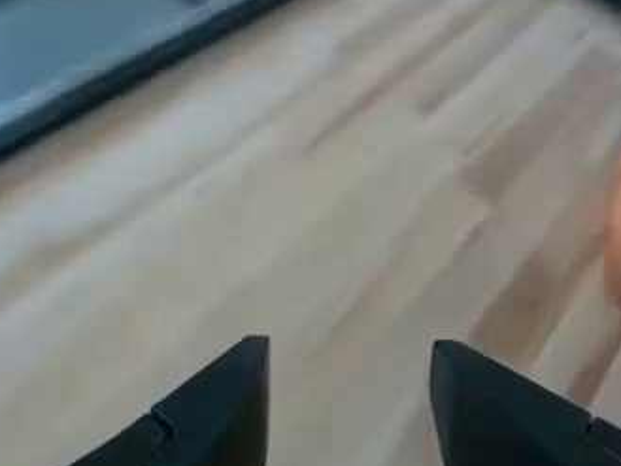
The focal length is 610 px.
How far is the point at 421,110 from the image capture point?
1.760 ft

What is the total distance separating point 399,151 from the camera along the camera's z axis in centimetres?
50.1

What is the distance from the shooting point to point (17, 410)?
1.075 feet

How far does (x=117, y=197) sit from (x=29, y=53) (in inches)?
63.06

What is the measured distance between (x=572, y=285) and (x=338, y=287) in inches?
6.87

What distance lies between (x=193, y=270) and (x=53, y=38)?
1.714 m

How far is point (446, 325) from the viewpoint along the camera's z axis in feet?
1.333

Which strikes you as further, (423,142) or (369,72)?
(369,72)

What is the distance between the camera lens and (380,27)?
0.602m

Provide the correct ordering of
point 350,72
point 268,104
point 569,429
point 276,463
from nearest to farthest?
point 569,429, point 276,463, point 268,104, point 350,72

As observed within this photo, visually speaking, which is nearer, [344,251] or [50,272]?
[50,272]

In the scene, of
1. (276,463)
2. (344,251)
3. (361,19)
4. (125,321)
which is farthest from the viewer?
(361,19)

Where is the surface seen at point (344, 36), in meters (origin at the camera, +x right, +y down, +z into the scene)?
(0.032, -0.184, 0.585)

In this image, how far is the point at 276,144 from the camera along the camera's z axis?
0.484m

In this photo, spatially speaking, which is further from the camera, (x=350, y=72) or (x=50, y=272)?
(x=350, y=72)

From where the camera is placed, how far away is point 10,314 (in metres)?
0.362

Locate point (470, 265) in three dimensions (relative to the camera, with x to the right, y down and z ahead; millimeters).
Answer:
(115, 23, 440)

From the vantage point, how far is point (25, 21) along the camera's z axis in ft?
6.156

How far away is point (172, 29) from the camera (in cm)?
52.7

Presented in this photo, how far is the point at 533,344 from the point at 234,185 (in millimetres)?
236

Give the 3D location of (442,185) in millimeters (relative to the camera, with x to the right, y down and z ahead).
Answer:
(104, -37, 485)

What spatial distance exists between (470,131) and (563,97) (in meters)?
0.117

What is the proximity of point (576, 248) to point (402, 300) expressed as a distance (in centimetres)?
15.4
